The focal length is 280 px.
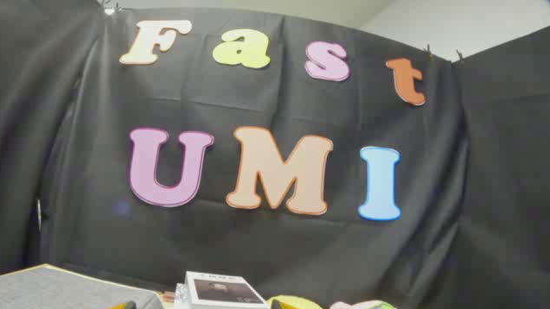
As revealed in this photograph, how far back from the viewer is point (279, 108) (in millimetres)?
1088

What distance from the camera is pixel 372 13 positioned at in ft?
5.463

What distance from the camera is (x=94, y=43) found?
1.059m

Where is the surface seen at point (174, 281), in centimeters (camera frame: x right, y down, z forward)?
(-33.7, 50.5, 84.3)

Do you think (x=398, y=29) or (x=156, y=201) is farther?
(x=398, y=29)

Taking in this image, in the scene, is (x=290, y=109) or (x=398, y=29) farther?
(x=398, y=29)

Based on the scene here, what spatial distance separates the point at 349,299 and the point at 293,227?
0.376 m

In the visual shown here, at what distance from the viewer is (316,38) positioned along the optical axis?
1.225m

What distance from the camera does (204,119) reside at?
1.030m

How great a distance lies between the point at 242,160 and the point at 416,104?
2.767 feet

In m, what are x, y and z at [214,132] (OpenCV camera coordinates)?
(-0.216, -0.095, 1.021)

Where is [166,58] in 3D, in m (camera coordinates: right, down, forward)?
(-0.435, -0.492, 1.096)

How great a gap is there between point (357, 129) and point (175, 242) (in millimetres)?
842

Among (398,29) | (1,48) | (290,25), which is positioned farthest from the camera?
(398,29)

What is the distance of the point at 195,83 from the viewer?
1.073 meters

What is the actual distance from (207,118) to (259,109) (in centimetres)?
19.9

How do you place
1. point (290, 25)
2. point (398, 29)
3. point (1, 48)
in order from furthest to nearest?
point (398, 29)
point (290, 25)
point (1, 48)

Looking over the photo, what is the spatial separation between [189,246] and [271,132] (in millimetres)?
556

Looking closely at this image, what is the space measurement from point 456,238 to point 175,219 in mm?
1095

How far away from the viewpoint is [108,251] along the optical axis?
825mm

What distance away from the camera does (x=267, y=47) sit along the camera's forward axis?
1168mm

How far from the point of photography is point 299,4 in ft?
4.822
